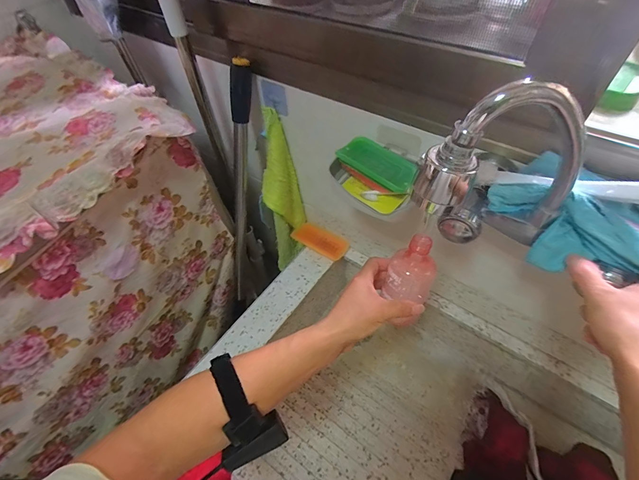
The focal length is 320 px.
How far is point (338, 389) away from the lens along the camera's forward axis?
0.691 m

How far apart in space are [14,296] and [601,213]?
67.3 cm

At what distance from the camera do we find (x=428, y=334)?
770mm

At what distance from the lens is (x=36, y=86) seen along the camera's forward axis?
1.897 feet

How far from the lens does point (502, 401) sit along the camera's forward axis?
677 millimetres

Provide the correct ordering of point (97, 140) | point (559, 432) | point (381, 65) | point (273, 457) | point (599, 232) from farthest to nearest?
point (381, 65) → point (559, 432) → point (273, 457) → point (97, 140) → point (599, 232)

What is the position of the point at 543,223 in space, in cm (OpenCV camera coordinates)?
(23.4, -1.7, 33.5)

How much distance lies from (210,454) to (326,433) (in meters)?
0.353

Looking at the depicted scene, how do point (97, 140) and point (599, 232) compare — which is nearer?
point (599, 232)

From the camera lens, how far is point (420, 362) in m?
0.747

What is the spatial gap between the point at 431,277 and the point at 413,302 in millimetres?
35

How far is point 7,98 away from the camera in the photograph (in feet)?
1.814

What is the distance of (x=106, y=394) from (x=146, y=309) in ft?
0.587

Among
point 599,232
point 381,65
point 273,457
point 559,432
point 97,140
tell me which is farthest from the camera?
point 381,65

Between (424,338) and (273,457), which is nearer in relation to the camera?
(273,457)

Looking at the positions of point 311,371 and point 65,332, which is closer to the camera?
point 311,371

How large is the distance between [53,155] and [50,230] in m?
0.123

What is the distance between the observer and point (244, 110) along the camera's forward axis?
1.881 feet

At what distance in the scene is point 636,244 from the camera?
0.964ft

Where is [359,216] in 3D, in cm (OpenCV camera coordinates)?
(8.1, -4.7, 64.4)

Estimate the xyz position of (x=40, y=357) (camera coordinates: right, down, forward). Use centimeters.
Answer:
(-40.6, 17.1, 46.6)

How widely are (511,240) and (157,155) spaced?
53.9 centimetres

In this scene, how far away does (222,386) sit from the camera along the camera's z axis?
31.0cm
